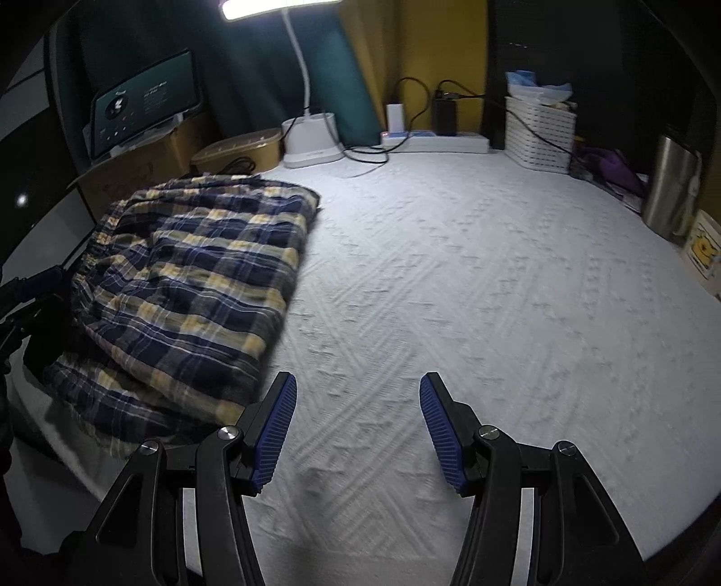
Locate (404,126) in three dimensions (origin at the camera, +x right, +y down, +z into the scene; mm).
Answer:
(84, -329, 420)

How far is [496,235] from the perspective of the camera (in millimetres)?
230

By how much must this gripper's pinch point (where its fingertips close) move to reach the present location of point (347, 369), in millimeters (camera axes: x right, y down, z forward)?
(-8, -1, 29)

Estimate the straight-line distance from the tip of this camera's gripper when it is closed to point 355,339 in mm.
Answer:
46

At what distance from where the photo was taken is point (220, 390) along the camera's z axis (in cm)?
13.0

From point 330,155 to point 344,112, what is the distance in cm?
9.4

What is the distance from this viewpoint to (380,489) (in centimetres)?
11.2

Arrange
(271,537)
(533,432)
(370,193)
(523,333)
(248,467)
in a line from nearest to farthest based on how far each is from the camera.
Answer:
(248,467)
(271,537)
(533,432)
(523,333)
(370,193)

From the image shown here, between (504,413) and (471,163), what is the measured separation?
0.38 meters

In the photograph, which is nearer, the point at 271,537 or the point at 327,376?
the point at 271,537

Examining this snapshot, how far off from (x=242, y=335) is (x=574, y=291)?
0.25 meters

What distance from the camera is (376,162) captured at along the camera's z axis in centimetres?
38.2

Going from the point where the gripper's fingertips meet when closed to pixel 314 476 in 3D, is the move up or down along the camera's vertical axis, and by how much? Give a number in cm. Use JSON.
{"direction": "down", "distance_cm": 4.6}

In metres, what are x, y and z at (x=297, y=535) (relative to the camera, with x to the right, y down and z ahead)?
(-0.029, 0.108, 0.097)

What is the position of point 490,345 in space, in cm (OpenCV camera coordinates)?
(8.2, 2.2, 15.7)

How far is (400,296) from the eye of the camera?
0.628 ft

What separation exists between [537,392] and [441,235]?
0.16m

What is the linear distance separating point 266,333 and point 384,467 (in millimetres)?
106

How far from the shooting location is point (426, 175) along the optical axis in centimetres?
33.4

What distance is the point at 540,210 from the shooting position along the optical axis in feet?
0.84

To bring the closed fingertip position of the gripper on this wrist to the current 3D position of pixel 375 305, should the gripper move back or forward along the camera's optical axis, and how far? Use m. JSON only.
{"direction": "forward", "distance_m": 0.059}

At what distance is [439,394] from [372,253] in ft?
0.49

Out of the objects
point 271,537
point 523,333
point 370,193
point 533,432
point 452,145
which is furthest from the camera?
point 452,145

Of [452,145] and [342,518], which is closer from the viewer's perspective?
[342,518]

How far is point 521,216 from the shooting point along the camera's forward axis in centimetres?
25.0

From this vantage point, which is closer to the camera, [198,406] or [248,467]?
[248,467]

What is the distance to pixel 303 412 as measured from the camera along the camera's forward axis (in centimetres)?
14.2
